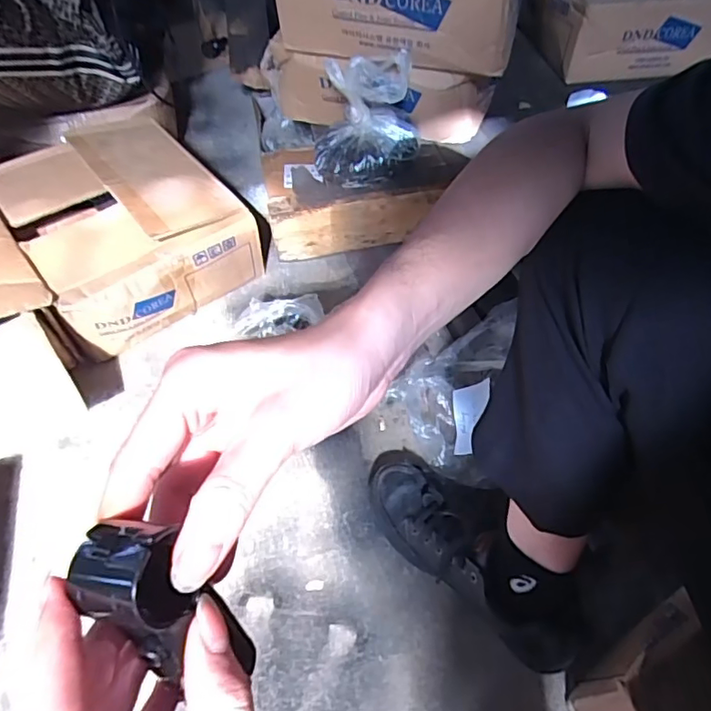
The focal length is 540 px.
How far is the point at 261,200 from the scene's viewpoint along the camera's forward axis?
1026 millimetres

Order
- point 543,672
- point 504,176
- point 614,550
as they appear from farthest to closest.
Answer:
point 614,550 > point 543,672 > point 504,176

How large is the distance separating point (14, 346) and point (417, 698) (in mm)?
608

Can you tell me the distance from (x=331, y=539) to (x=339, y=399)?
1.488 ft

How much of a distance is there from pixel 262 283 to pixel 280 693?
1.830ft

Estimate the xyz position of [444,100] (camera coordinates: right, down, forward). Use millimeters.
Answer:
(130, -372, 746)

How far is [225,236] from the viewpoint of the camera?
784mm

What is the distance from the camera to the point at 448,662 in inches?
22.85

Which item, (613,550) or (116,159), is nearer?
(613,550)

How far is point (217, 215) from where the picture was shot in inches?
31.60

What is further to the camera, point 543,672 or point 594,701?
point 543,672

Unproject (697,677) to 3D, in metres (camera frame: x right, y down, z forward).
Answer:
(0.286, 0.267, 0.449)

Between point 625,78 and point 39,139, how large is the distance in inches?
43.02

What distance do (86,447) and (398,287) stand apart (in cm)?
61.2

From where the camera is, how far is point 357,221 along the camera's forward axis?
0.782 meters

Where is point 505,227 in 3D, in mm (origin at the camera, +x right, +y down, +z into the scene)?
(92, -79, 317)

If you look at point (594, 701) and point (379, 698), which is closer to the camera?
point (594, 701)

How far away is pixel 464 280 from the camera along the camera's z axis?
30.0 centimetres

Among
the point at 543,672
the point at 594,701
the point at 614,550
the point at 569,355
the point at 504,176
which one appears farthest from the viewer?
the point at 614,550

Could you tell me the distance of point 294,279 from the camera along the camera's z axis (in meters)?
0.896

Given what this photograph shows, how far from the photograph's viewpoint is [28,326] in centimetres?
71.5

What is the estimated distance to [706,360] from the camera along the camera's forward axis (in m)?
0.308

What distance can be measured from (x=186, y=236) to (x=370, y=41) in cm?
36.8
